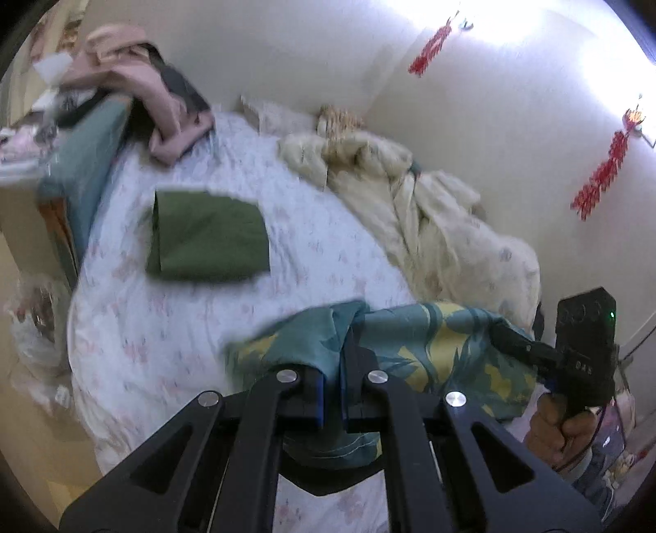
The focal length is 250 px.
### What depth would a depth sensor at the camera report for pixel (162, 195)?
Pixel (162, 195) sits about 42.6 cm away.

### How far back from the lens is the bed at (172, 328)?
37.1 cm, roughly.

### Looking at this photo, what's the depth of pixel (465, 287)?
I'd estimate 71.1 cm.

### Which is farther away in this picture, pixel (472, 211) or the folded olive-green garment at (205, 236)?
Looks like pixel (472, 211).

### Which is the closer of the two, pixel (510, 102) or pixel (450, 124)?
Pixel (510, 102), it seems.

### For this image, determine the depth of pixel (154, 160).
That's 60.5 cm.

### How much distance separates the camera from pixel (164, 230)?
About 40.7 cm from the camera.

